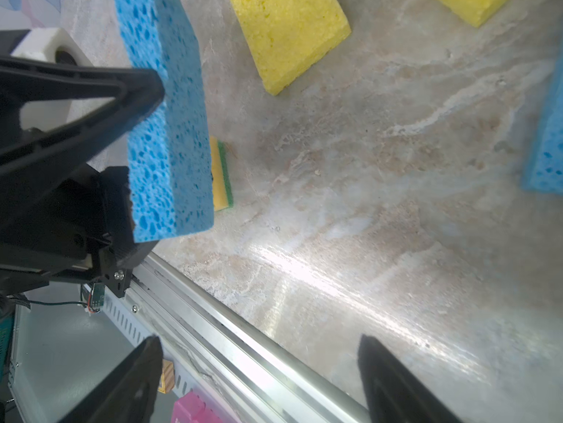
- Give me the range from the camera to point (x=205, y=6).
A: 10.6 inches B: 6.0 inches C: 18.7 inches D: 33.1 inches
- A
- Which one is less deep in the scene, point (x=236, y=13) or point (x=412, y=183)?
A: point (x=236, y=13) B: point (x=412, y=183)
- B
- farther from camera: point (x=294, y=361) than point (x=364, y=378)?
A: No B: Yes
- B
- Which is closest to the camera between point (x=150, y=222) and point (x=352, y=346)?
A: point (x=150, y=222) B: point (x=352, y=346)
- A
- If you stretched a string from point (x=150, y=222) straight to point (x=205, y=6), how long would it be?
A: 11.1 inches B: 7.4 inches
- A
